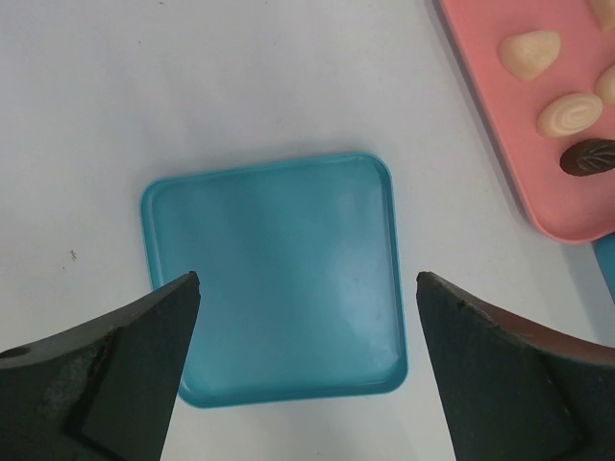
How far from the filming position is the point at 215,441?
320 millimetres

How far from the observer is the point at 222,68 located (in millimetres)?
265

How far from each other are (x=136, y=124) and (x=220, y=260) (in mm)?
118

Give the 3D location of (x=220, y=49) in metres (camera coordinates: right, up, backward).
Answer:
(-0.064, 0.130, -0.263)

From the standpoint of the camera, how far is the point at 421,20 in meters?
0.25

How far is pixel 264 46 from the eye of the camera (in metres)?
0.26

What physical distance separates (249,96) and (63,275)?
206mm

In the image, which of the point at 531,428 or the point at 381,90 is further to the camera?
the point at 381,90

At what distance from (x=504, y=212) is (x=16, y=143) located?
369mm

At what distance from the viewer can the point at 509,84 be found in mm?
253

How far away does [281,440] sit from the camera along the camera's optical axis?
31.6cm

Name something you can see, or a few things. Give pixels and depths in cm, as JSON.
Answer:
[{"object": "flat teal lid", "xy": [275, 278], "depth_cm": 29.0}]

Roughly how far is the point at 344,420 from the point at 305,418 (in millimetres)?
33

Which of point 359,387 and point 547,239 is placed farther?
point 359,387

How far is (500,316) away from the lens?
0.10 metres

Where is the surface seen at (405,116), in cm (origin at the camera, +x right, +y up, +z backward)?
(6.7, 8.2, -26.4)

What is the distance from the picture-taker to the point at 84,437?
0.07 m

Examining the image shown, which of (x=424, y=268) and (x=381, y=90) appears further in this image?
(x=424, y=268)
